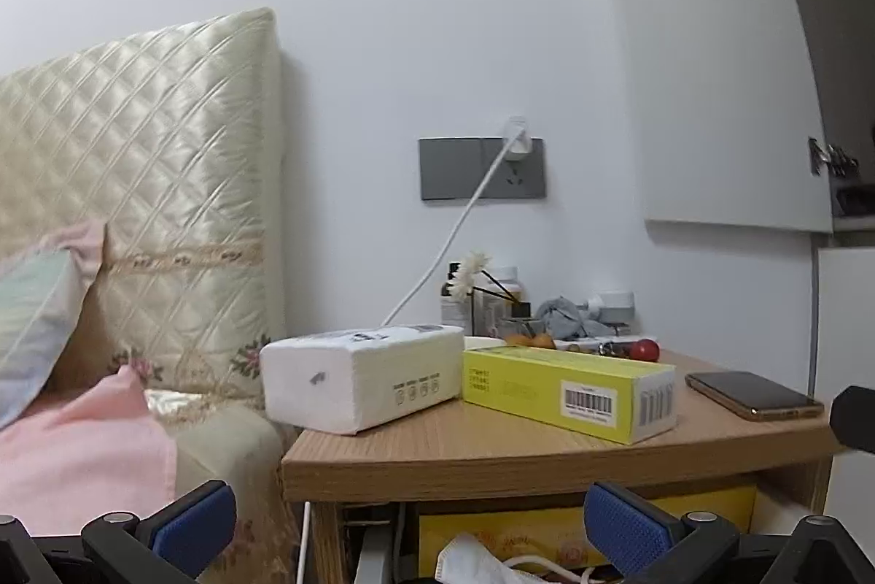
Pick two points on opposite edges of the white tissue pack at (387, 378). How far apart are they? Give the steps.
Real size ≈ 15.2 cm
Endpoints: (263, 389), (462, 373)
Size in pixels = √((462 - 263)² + (389 - 373)²) = 200 px
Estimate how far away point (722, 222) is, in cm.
70.0
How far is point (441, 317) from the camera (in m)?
0.734
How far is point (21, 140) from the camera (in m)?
0.573
